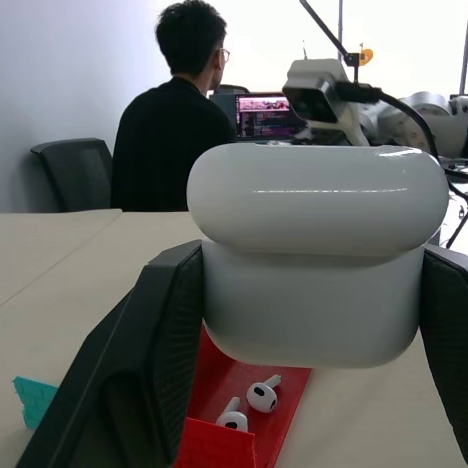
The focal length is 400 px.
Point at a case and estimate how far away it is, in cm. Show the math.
Pixel: (313, 258)
Edges: (312, 366), (318, 146)
Size in pixels = √((318 − 312)² + (366 − 146)²) = 220 px
Real size ≈ 5.0 cm
Distance = focal length × real size / size in pixels = 400 × 5.0 / 220 = 9.1 cm
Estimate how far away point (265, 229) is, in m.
0.080
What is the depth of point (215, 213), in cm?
8.1
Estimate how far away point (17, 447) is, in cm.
26.4
